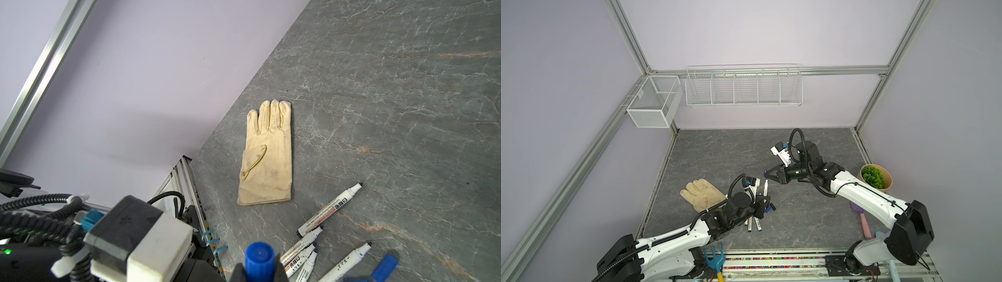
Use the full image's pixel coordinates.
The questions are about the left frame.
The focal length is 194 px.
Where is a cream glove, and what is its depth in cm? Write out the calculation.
Position in the image: (267, 155)
Edge pixels: (264, 203), (272, 100)
Span in the image = √((272 − 264)² + (203 − 100)²) = 103 px
Actual span ≈ 23.3 cm
Depth = focal length × actual span / span in the image = 194 × 23.3 / 103 = 43.9 cm
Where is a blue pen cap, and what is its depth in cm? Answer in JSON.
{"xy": [258, 272], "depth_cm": 8.0}
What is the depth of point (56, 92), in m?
0.463
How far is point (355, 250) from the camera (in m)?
0.256
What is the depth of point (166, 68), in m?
0.528
